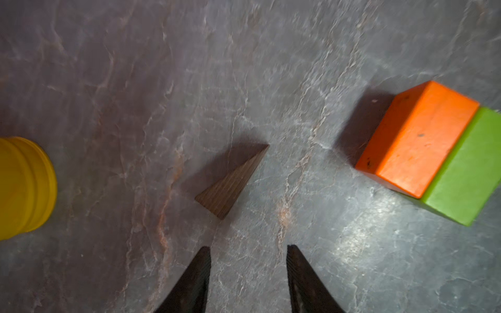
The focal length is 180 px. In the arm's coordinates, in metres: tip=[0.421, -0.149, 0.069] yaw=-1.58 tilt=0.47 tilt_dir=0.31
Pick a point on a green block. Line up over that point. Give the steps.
Green block: at (454, 198)
Going straight down, the gripper lands at: (258, 217)
Gap right in the image ≈ 0.118 m
Gap up in the image ≈ 0.026 m
Image right, in the arm's axes = (cos(yaw), sin(yaw)) = (cos(-1.58), sin(-1.58)) = (-0.009, -1.000)
Image up, in the arm's axes = (-sin(yaw), cos(yaw)) = (1.000, -0.009)
Move = gap right * image right + gap up * image up = 0.118 * (-0.009, -1.000) + 0.026 * (1.000, -0.009) = (0.025, -0.118) m
New position = tip + move = (0.421, -0.149) + (0.025, -0.118) = (0.446, -0.267) m
Distance to move = sqrt(0.025^2 + (-0.118)^2) = 0.121 m
Already lined up (within 0.02 m)? 0.121 >= 0.02, so no
